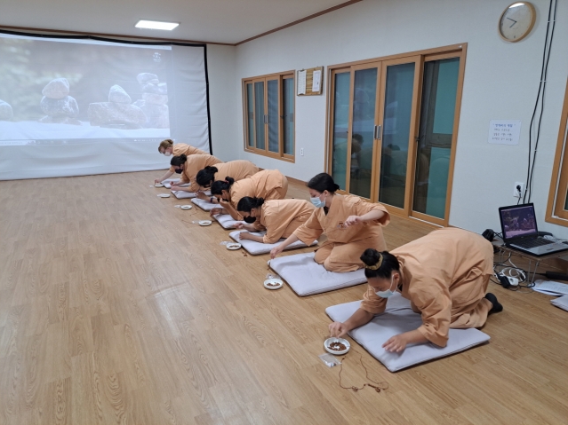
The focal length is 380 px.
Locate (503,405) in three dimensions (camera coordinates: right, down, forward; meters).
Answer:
(0.95, 0.83, 1.63)

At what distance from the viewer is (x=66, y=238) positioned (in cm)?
376

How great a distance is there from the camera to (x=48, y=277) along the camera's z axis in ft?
9.51

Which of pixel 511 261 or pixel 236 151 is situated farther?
pixel 236 151

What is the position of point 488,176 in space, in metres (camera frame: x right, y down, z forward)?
(1.84, -0.33, 3.38)

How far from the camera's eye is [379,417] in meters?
1.57

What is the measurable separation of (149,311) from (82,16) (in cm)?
505

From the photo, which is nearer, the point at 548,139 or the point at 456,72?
the point at 548,139

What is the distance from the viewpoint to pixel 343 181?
5.48 metres

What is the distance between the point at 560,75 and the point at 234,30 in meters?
5.12

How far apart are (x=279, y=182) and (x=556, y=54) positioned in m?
2.57

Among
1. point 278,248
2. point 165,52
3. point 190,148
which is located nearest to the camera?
point 278,248

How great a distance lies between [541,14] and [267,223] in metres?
2.71

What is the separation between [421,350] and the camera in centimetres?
191

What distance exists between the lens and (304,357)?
1.96 metres

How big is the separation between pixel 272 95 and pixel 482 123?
14.1 feet

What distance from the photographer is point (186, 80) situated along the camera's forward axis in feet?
25.3

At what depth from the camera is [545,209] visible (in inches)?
118

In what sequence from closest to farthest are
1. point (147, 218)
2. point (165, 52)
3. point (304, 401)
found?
point (304, 401) → point (147, 218) → point (165, 52)

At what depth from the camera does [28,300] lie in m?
2.54

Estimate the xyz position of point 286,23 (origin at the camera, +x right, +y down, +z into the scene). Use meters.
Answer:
(0.04, -2.97, 5.91)

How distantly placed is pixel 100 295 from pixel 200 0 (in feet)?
12.2

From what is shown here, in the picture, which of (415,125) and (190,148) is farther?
(190,148)
